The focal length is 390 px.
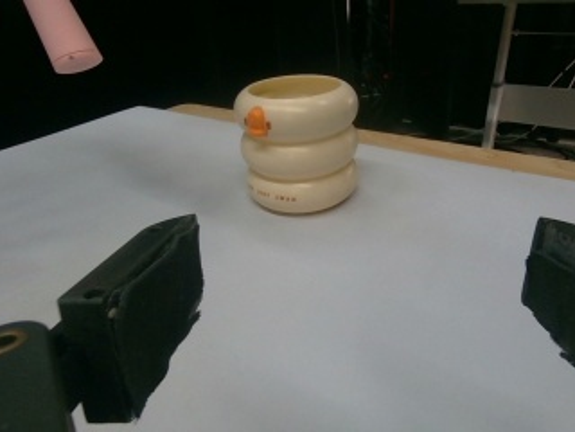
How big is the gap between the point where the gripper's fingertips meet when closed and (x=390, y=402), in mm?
116

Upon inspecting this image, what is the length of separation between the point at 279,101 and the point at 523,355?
226 millimetres

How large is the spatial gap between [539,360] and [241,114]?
0.26 metres

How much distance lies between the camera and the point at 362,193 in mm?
360

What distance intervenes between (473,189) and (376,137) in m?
0.20

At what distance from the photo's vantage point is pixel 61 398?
2.01 inches

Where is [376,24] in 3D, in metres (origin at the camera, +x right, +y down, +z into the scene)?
(0.438, -0.939, 1.877)

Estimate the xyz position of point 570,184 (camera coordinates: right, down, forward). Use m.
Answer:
(0.261, -0.029, 0.336)

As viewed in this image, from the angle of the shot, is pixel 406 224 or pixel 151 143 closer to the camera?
pixel 406 224

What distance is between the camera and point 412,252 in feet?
0.91

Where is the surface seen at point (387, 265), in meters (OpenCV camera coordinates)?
(0.070, 0.035, 0.270)

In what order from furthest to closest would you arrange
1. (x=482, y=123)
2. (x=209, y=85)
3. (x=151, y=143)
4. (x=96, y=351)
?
(x=482, y=123)
(x=209, y=85)
(x=151, y=143)
(x=96, y=351)

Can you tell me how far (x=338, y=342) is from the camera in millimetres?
218

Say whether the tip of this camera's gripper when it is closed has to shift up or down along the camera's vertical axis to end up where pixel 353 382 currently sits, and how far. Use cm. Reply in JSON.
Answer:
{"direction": "down", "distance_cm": 7.8}

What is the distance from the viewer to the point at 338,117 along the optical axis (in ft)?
0.98

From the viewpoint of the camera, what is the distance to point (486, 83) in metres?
1.80

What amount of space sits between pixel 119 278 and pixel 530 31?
195.0 centimetres

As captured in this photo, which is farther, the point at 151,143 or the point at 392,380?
the point at 151,143

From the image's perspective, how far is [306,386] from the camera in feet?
0.65

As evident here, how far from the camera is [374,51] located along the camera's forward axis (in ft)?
6.32

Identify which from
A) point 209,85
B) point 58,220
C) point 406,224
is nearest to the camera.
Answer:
point 406,224

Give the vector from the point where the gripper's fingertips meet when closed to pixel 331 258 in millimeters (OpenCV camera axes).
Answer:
(13, 24, 173)

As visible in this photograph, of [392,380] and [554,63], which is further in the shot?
[554,63]

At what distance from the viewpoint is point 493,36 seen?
1669 millimetres

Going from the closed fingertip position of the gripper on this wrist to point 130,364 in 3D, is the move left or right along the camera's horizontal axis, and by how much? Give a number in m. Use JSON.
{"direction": "left", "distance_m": 0.045}

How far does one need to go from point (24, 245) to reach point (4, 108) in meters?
0.69

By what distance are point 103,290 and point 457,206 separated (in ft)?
1.03
